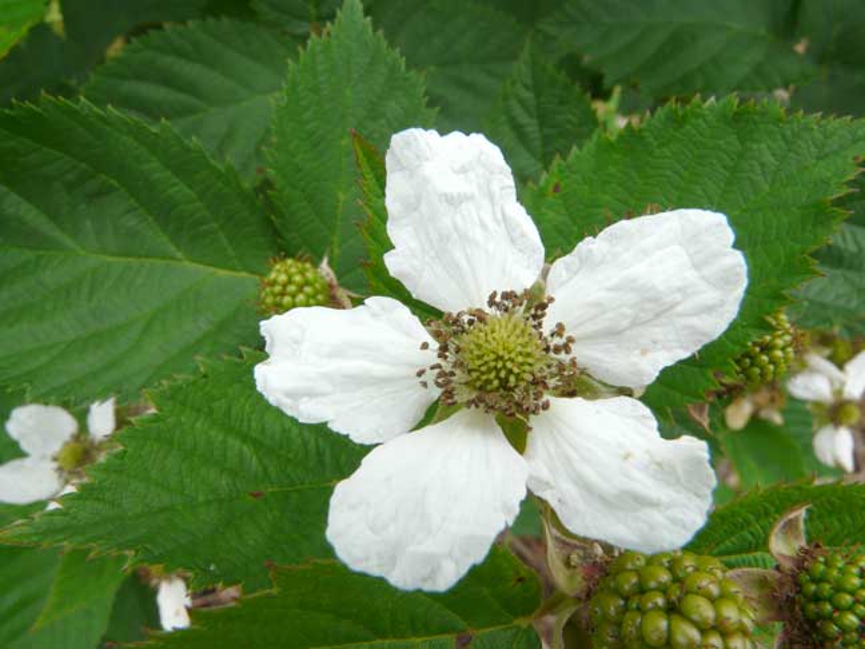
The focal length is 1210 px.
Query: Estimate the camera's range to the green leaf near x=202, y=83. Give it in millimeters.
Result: about 188 mm
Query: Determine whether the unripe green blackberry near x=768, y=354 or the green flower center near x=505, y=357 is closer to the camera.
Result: the green flower center
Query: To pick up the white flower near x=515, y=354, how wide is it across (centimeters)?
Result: about 4.4 cm
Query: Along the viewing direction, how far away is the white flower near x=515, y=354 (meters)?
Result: about 0.119 m
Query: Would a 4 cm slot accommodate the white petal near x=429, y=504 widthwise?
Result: yes
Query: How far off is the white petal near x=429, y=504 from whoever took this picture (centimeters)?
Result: about 10.9 cm
